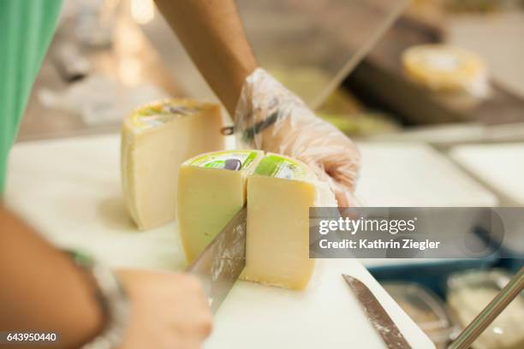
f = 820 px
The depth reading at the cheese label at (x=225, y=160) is 34.5 inches.
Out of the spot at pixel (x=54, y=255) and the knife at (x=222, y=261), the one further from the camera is the knife at (x=222, y=261).
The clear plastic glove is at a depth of 37.8 inches.
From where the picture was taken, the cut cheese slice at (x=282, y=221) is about 33.6 inches away.
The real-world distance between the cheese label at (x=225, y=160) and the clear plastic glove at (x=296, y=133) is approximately 4.7 inches.
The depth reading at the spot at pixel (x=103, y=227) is 39.0 inches.
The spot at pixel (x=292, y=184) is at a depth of 32.8 inches.
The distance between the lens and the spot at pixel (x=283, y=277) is 34.5 inches.
